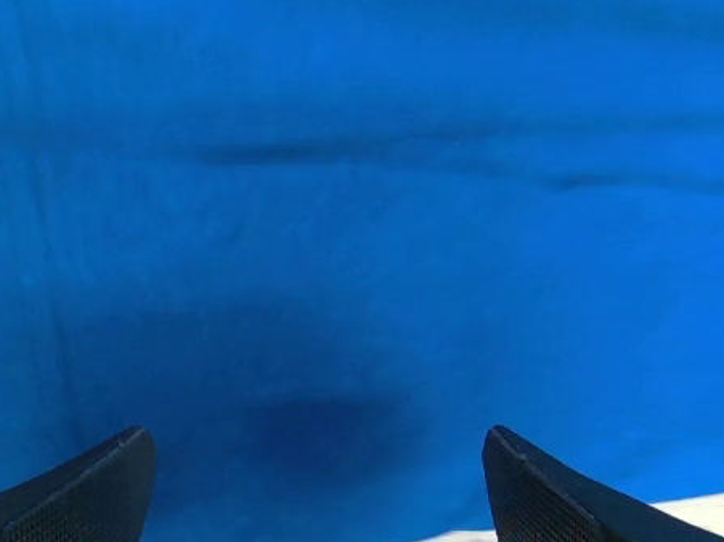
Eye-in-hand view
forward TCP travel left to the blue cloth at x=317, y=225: 44 millimetres.
